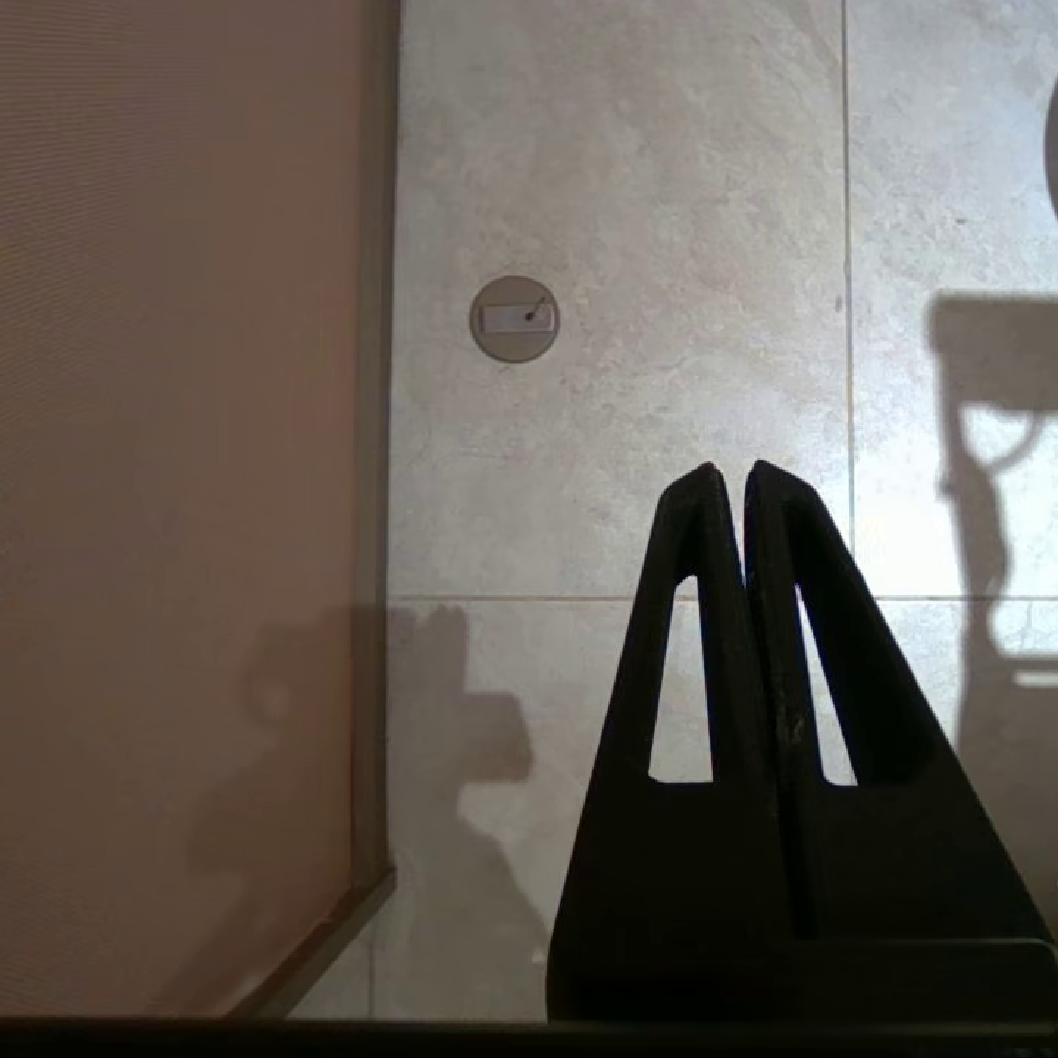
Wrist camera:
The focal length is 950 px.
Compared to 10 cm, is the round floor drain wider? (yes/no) No.
